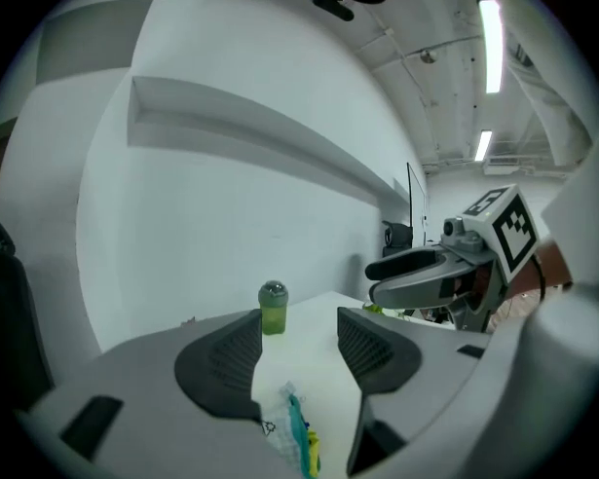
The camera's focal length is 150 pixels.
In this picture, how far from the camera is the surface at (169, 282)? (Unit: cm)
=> 37.3
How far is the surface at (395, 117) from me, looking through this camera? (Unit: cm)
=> 156.6
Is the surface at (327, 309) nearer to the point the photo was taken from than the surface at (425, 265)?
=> No.
